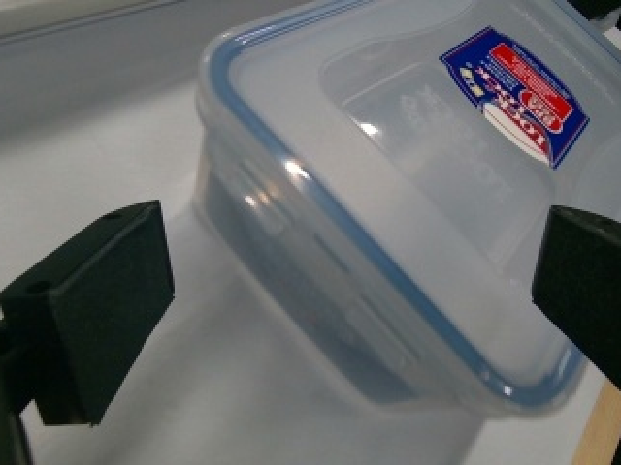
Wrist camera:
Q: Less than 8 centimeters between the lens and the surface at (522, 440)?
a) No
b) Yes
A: a
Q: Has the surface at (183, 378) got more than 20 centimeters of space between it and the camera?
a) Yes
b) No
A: b
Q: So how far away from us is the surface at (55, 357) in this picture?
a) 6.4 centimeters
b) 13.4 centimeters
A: a
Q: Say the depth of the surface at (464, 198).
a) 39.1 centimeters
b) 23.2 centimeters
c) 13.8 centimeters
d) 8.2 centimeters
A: c
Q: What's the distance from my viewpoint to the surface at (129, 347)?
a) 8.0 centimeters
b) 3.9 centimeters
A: a
